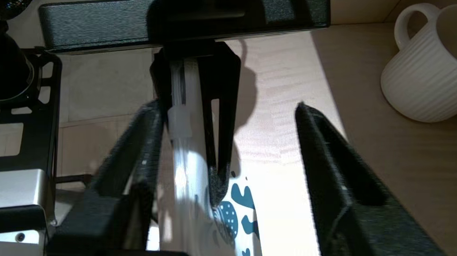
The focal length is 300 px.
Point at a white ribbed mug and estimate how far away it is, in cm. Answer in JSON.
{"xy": [444, 62], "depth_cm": 27.4}
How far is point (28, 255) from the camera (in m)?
0.363
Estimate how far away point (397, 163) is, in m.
0.320
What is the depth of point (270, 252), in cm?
27.4
